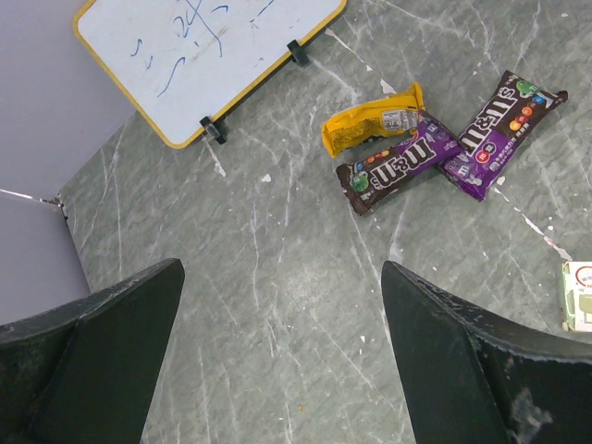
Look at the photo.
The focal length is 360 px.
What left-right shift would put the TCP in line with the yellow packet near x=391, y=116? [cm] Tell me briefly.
About 9.4 centimeters right.
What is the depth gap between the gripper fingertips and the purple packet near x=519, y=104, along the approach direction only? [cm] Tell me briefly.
Approx. 21.6 centimeters.
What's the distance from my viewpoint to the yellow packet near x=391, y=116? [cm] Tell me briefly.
37.0 centimeters from the camera.
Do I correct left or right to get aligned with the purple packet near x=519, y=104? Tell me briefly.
From what I can see, right.
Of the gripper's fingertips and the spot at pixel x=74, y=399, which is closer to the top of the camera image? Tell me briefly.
The gripper's fingertips are closer to the top edge than the spot at pixel x=74, y=399.
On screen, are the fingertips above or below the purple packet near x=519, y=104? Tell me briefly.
In the picture, the fingertips are below the purple packet near x=519, y=104.
